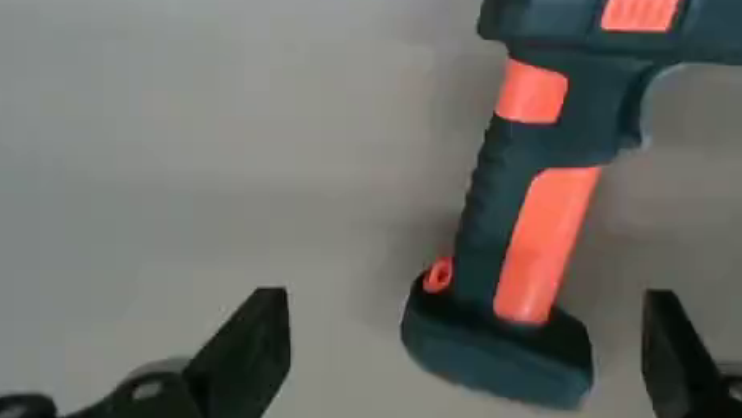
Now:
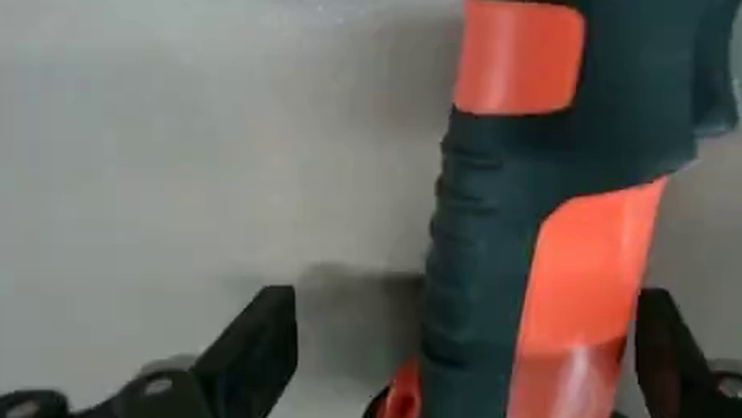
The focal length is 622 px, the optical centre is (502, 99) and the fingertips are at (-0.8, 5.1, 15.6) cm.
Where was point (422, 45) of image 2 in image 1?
[483, 77]
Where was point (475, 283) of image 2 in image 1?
[492, 207]
